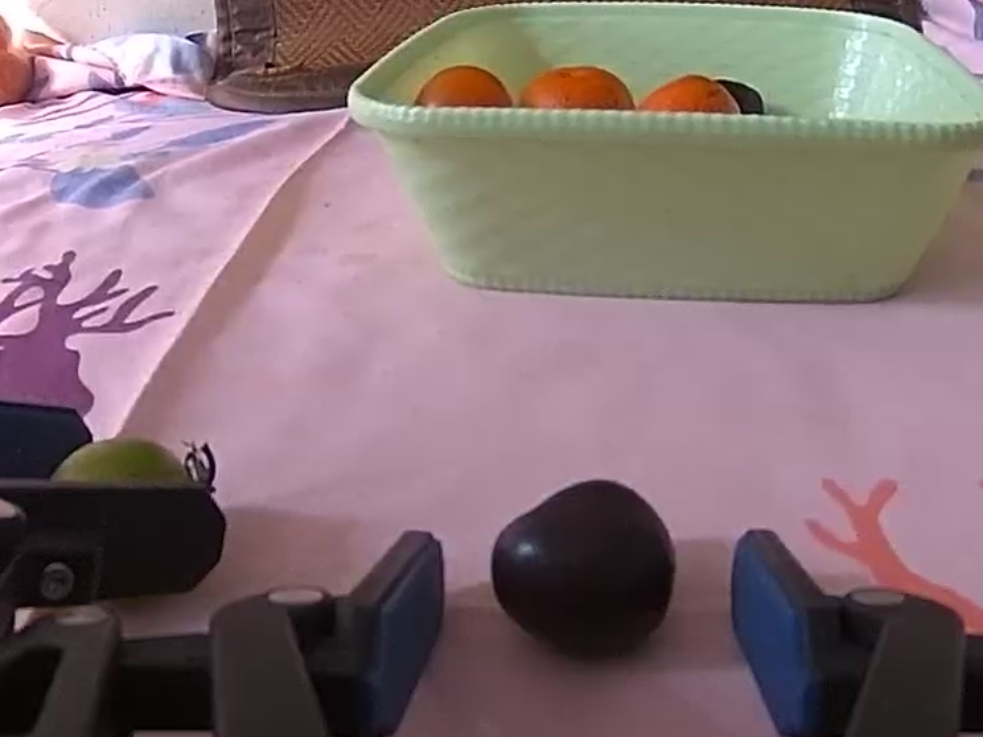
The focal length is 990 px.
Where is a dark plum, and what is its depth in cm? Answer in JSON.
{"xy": [583, 564], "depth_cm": 13.7}
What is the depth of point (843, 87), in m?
0.357
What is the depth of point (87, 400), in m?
0.218
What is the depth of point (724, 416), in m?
0.213
